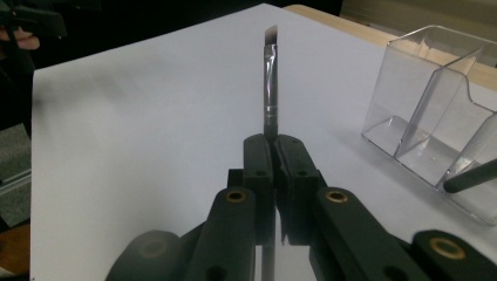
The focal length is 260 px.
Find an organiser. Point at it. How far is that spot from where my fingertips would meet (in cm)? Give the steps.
Where the fingertips would meet: pixel (268, 154), depth: about 11.2 cm
Organiser: pixel (430, 124), depth: about 19.5 cm
Forward = object depth - fingertip depth = 19.5 - 11.2 = 8.3 cm
Right of the fingertips: about 13.2 cm
Down from the fingertips: about -1.8 cm
Total distance = sqrt(forward^2 + right^2 + down^2) = sqrt(8.3^2 + 13.2^2 + (-1.8)^2) = 15.7 cm
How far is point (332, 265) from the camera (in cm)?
6.3
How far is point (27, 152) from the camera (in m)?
1.333
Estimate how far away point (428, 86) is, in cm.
18.5
